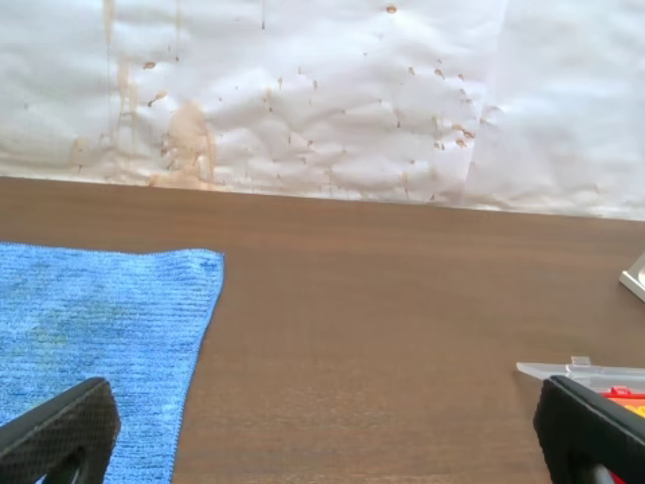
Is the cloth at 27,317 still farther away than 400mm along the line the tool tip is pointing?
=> No.
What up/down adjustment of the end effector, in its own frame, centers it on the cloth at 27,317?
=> 137mm down.
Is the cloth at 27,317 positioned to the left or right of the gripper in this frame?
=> left
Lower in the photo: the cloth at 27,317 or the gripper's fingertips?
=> The gripper's fingertips.
